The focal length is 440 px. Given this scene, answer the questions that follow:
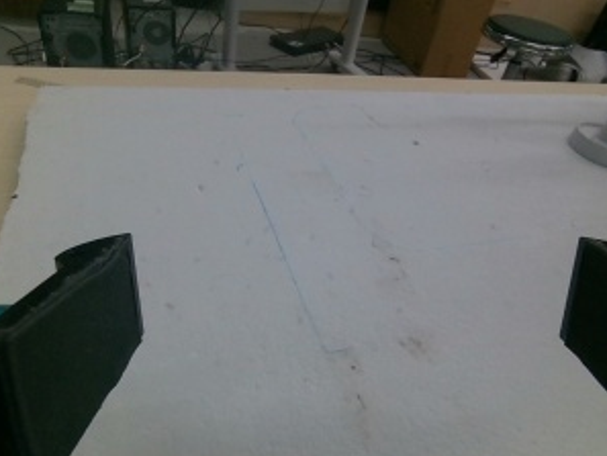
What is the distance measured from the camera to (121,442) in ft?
0.496

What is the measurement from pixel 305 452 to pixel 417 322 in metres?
0.085

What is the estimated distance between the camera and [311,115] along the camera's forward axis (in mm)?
360

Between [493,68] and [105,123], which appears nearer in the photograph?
[105,123]

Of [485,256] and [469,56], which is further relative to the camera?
[469,56]

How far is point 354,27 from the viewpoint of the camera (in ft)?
6.389

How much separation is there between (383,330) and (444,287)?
0.050m

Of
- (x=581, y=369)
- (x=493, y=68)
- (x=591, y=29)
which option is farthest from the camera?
(x=591, y=29)

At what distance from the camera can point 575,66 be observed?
2.071m

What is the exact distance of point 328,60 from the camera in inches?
86.09

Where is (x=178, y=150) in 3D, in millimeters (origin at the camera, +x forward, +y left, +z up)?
(290, 82, 51)

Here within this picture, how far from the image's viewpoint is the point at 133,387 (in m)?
0.166

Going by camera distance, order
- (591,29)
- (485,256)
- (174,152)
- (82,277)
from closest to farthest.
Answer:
(82,277) → (485,256) → (174,152) → (591,29)

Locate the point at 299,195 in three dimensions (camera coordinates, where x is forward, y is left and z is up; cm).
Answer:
(27.4, 0.2, 2.0)

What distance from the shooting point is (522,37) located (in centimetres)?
148.0

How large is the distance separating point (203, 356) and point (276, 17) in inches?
96.08

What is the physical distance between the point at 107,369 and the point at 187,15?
2.580 m

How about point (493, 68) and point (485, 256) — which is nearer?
point (485, 256)

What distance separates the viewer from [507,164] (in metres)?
0.352

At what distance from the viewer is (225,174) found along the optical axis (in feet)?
0.915

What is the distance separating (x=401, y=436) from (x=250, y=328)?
2.97 inches

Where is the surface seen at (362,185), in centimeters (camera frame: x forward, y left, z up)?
(29.5, -4.0, 2.9)
